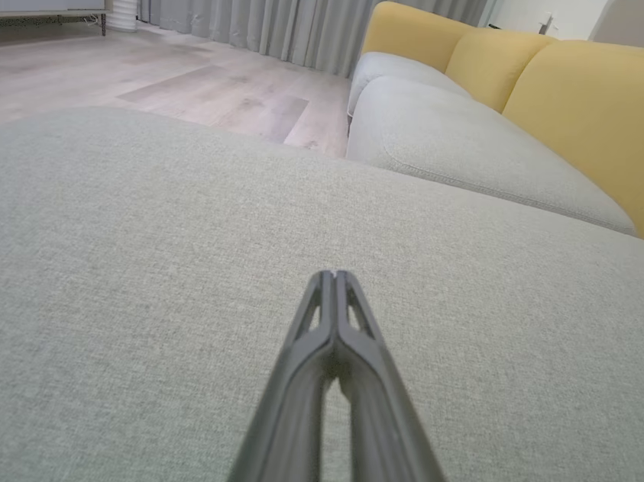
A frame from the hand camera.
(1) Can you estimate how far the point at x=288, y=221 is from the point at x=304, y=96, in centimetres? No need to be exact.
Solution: About 231 cm
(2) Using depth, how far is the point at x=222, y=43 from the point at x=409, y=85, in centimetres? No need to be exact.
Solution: About 274 cm
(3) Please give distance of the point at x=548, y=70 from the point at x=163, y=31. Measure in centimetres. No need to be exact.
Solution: About 309 cm
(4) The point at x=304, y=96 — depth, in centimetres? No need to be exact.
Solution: About 241 cm
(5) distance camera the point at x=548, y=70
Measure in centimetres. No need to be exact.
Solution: About 128 cm
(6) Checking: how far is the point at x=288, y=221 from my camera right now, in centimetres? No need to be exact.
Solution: About 29 cm
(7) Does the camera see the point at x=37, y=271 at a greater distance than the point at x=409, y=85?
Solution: No
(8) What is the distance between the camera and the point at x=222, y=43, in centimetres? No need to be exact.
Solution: About 342 cm
